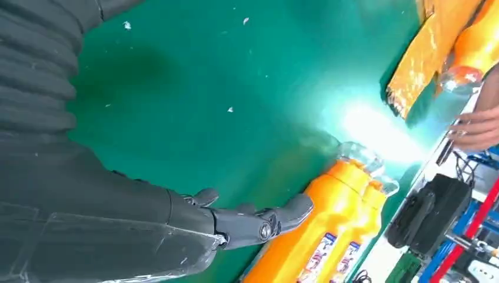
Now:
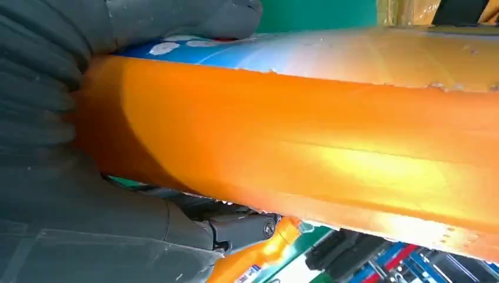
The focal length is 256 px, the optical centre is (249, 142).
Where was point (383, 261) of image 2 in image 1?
[460, 230]
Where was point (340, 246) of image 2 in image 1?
[419, 214]
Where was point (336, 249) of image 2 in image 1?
[417, 218]
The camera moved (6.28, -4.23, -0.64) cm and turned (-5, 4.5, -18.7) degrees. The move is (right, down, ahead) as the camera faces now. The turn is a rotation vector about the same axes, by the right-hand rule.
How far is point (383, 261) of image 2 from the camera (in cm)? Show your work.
In image 1: (460, 230)
Lens distortion: small
Corrected for the turn = (460, 230) rotated by (5, -4.5, 18.7) degrees = (390, 256)
Shift in x = 390 − 383 = 7 px, too small to triangulate
Estimated depth ≈ 197.2 cm
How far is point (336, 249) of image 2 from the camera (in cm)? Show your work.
In image 1: (417, 218)
Lens distortion: small
Corrected for the turn = (417, 218) rotated by (5, -4.5, 18.7) degrees = (359, 235)
Shift in x = 359 − 336 = 23 px
Pixels from centre = 359 − 249 = 110 px
Depth = (focal length × move right − pixels from centre × move ahead) ÷ shift = (256 × 6.28 − 110 × (-0.64)) ÷ 23 = (1607.68 − (-70.4)) ÷ 23 = 1678.08 ÷ 23 = 73.0 cm
